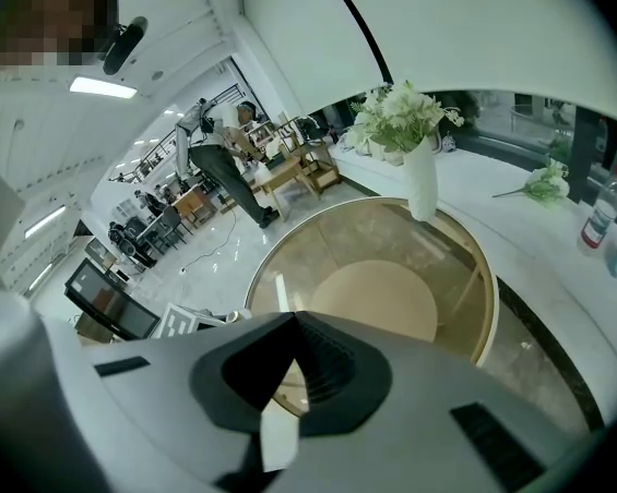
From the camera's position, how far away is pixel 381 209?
0.510 m

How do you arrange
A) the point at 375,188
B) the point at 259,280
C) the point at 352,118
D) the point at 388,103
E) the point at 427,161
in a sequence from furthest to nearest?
the point at 352,118 > the point at 375,188 > the point at 259,280 > the point at 427,161 > the point at 388,103

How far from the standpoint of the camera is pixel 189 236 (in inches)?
127.82

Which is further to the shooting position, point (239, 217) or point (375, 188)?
point (239, 217)

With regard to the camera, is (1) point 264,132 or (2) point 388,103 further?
(1) point 264,132

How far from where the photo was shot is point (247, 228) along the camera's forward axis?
2.035 m

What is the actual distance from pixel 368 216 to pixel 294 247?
28.9 centimetres

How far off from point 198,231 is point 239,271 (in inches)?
96.01

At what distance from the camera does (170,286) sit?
2.007m

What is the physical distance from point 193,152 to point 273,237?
1.112 meters

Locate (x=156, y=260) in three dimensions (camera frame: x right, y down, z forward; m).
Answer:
(-3.946, 0.452, 3.336)

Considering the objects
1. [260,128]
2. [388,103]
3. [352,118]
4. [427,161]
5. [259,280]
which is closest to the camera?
[388,103]

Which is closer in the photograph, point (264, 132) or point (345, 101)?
point (345, 101)

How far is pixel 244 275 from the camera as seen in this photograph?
4.611 ft

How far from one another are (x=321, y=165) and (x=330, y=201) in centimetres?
80.9

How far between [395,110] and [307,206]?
1538 mm

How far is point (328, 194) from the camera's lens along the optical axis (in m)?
1.674

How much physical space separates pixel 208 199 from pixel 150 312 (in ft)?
8.848

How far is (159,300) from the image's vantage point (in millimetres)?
1888

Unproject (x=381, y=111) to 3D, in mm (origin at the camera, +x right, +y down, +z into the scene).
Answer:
(135, -233, 225)

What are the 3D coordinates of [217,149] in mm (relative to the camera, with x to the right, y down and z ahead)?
(-808, -861, 1200)

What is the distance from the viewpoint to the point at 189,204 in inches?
116.44

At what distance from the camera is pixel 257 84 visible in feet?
7.307
